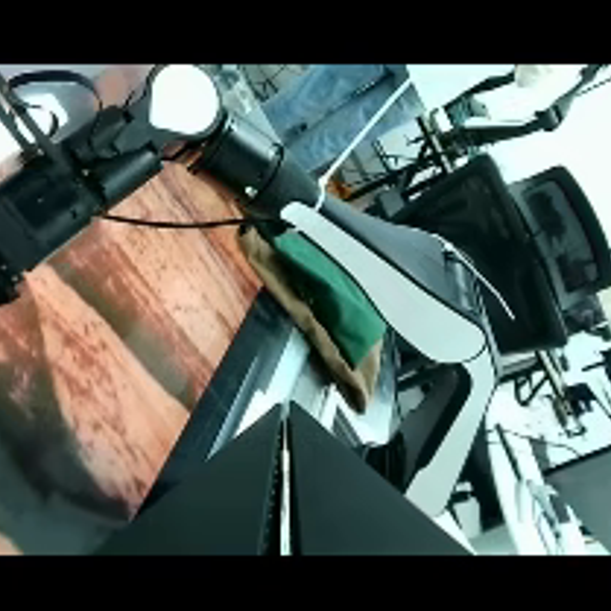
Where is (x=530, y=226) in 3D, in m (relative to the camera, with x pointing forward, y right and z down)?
(1.665, 0.526, -0.185)

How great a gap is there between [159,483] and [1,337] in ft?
0.643

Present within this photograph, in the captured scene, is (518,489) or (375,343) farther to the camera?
(518,489)

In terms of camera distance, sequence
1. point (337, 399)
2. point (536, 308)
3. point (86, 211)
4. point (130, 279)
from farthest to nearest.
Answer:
point (536, 308), point (337, 399), point (130, 279), point (86, 211)

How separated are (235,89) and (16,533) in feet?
2.614

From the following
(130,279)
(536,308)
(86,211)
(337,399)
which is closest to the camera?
(86,211)

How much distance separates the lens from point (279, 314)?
95.6 centimetres

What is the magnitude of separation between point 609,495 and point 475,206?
30.68 inches

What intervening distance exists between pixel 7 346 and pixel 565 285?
1457 mm

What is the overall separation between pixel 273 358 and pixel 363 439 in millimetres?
220

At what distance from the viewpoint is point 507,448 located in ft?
5.953

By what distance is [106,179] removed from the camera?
443 millimetres

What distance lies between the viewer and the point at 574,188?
5.382 feet

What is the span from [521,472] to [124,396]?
1.478 metres

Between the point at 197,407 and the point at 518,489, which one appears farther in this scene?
the point at 518,489

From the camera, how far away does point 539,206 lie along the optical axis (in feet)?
5.527

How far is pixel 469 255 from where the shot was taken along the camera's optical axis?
1751 millimetres

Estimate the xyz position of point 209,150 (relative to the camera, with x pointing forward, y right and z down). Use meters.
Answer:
(0.467, -0.064, -0.103)

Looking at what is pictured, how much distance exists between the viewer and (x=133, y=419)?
619mm

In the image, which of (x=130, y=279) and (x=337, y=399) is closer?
(x=130, y=279)

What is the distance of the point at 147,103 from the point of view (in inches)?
17.32

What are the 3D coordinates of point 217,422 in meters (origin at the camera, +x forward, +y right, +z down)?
(0.735, -0.092, 0.123)

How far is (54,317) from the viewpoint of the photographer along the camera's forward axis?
57.5 centimetres
